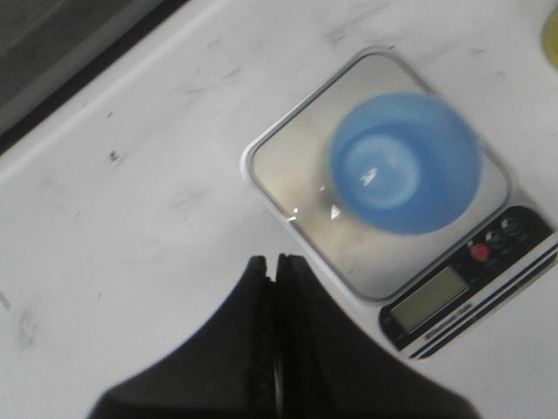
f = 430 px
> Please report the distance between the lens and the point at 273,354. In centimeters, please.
7.8
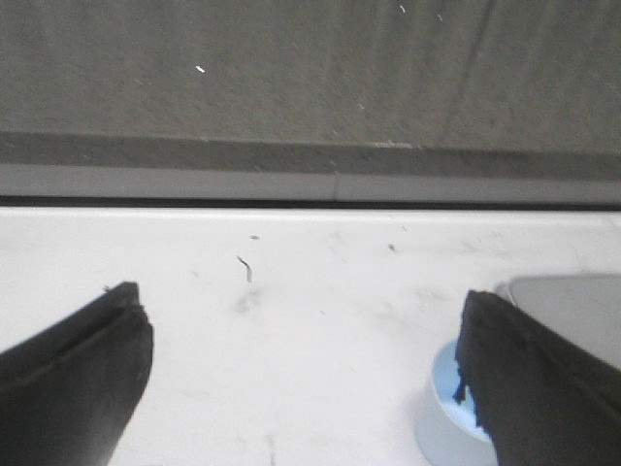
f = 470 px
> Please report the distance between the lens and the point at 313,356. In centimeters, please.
40.7
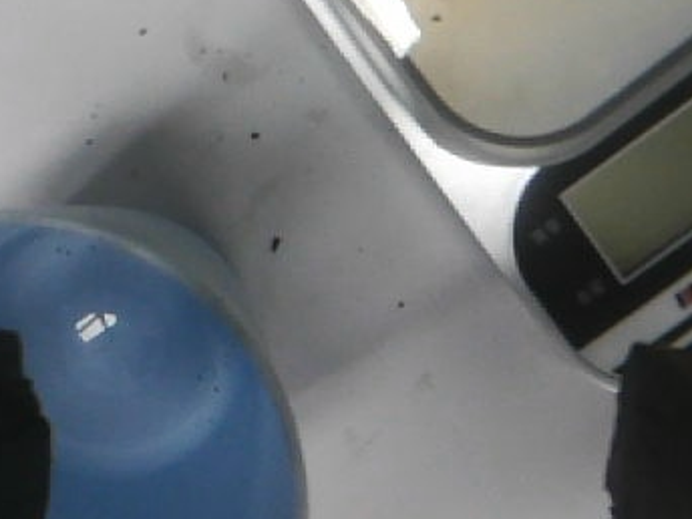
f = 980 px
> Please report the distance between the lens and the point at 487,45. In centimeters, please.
16.4
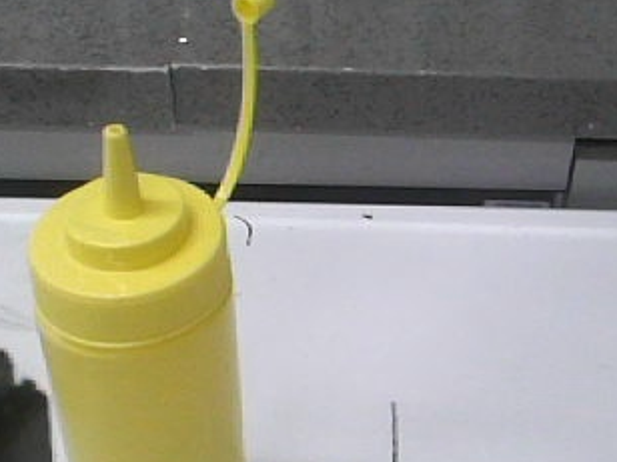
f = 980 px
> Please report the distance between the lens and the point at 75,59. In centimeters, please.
53.2
